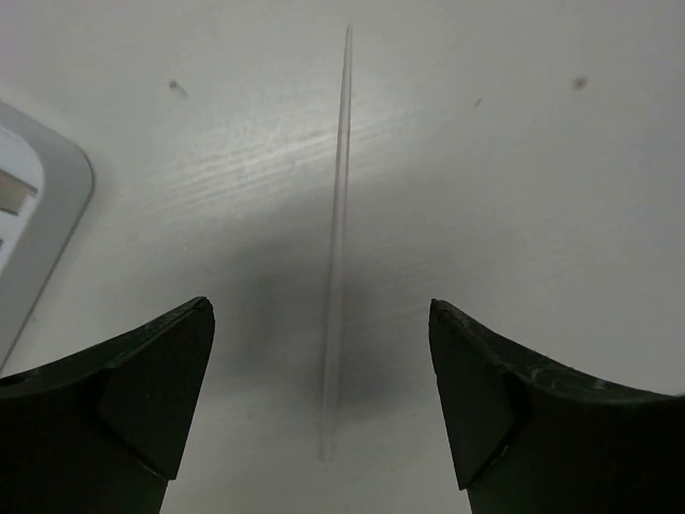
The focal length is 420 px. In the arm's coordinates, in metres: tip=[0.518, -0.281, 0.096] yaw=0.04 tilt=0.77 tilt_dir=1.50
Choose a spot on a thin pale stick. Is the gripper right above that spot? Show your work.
Thin pale stick: pixel (338, 214)
Going straight down, the gripper lands at: (310, 275)
Error right in the image ≈ 0.015 m
Error up in the image ≈ 0.032 m
Image right, in the arm's axes = (cos(yaw), sin(yaw)) = (cos(0.04), sin(0.04)) = (0.999, 0.040)
Image up, in the arm's axes = (-sin(yaw), cos(yaw)) = (-0.040, 0.999)
Move = error right × image right + error up × image up = 0.015 × (0.999, 0.040) + 0.032 × (-0.040, 0.999) = (0.014, 0.033) m
New position = tip + move = (0.518, -0.281) + (0.014, 0.033) = (0.532, -0.248) m
Length of the move = √(0.014² + 0.033²) = 0.036 m
Lined up (within 0.02 m)? 0.036 ≥ 0.02, so no
